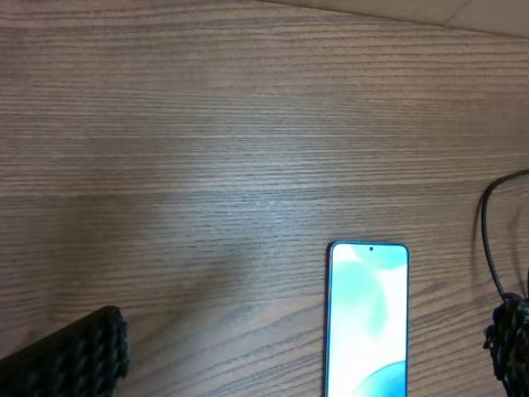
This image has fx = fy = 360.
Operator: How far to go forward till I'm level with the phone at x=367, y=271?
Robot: ~17.8 centimetres
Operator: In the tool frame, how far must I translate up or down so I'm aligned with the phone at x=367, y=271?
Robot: 11.9 centimetres down
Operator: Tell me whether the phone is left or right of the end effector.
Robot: right
